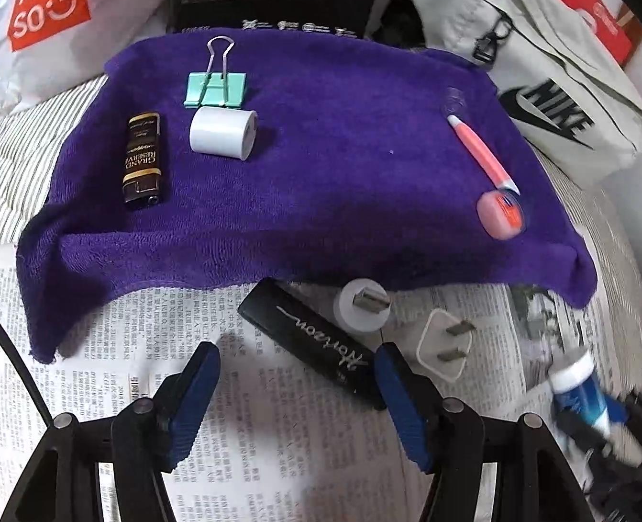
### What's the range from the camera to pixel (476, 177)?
Pixel (476, 177) sits about 7.8 in away.

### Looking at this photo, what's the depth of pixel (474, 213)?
That's 7.2 in.

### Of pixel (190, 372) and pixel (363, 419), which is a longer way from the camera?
I'd go with pixel (363, 419).

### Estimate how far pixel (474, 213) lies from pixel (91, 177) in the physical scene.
Looks like 9.3 in.

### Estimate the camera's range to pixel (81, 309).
Pixel (81, 309) sits about 4.2 in away.

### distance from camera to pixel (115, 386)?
4.0 in or so.

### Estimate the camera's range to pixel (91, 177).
That's 4.5 in.

